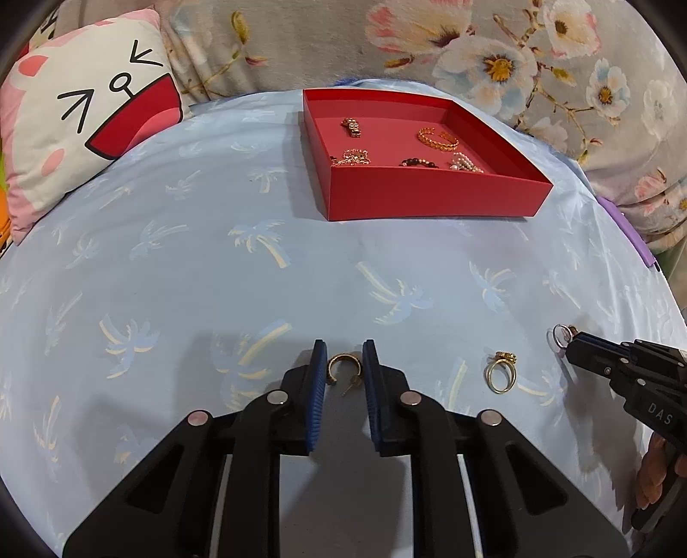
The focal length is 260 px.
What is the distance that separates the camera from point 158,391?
0.099 meters

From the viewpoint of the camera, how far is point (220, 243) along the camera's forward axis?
0.170m

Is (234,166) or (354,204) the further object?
(234,166)

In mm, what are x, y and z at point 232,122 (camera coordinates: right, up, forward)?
(-156, 218, 297)

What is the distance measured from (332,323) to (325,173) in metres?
0.114

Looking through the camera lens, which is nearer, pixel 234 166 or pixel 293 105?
pixel 234 166

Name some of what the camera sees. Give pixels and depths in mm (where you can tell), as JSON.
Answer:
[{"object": "plain gold hoop earring", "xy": [343, 369]}, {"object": "plush grey floral blanket", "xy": [515, 51]}, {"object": "gold braided cuff bracelet", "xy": [438, 138]}, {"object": "gold ring", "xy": [500, 371]}, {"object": "shallow red cardboard box", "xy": [429, 197], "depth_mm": 196}, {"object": "tangled gold chain", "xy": [352, 158]}]

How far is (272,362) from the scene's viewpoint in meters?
0.122

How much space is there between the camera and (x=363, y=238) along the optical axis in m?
0.190

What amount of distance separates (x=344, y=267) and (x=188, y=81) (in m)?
0.531

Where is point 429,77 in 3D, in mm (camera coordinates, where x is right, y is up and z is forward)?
(161, 379, 369)

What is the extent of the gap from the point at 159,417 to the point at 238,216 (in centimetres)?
15.4

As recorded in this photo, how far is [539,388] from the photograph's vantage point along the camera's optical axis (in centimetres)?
12.2

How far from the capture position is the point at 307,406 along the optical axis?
0.072 metres

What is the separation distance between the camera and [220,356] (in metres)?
0.119

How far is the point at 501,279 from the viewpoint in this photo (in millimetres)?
182

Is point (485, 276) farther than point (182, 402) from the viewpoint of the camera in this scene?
Yes

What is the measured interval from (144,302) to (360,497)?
0.525ft
